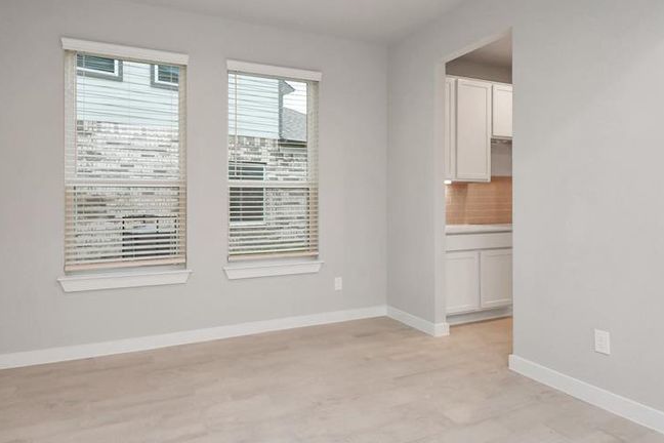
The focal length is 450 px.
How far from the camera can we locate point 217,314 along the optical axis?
376 cm

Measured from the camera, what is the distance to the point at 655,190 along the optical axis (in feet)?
7.60

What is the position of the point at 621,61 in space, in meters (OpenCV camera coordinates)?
(1.55, -0.86, 2.44)

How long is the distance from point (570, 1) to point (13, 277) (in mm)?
4060

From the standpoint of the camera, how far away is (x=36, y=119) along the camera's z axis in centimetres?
308

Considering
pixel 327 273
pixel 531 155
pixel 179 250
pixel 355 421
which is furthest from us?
pixel 327 273

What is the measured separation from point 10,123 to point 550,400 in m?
3.94

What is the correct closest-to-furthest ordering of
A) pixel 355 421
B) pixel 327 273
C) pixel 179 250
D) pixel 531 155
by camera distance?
pixel 355 421
pixel 531 155
pixel 179 250
pixel 327 273

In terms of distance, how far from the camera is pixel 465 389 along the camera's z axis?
281cm

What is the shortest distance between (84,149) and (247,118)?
1315 millimetres

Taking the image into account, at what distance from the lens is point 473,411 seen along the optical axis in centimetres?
251

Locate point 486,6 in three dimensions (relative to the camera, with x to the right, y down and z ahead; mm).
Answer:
(1132, -1589, 3299)

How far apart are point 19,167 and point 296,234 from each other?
7.31 ft

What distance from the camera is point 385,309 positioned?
4567mm

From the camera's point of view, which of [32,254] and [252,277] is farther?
[252,277]

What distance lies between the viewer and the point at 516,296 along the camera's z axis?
3128 mm

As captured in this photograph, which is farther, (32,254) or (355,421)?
(32,254)

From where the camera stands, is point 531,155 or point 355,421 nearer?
point 355,421

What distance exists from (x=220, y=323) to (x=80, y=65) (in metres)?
2.30

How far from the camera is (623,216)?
246cm

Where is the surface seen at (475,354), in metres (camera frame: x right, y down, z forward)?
(1.08, 1.00, 3.43)

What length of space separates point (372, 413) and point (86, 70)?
310 centimetres

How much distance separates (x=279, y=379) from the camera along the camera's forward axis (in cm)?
292
